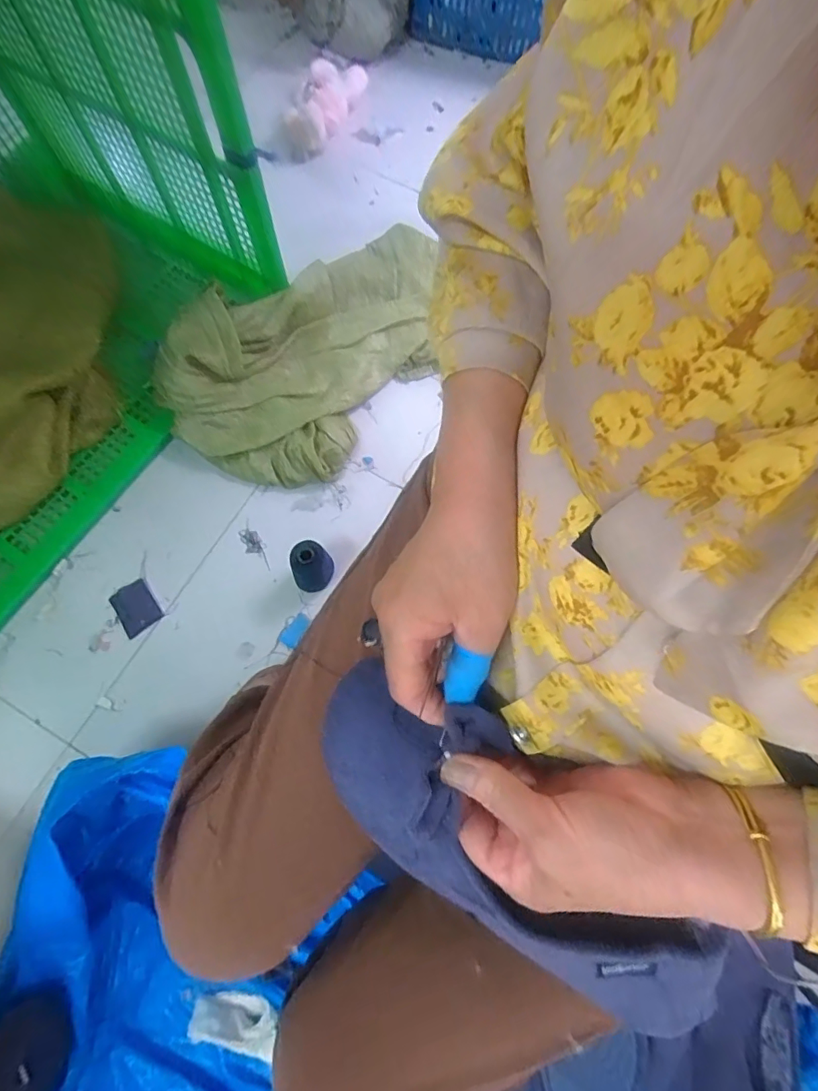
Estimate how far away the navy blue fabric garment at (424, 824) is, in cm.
27.7
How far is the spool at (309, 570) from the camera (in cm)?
80.3
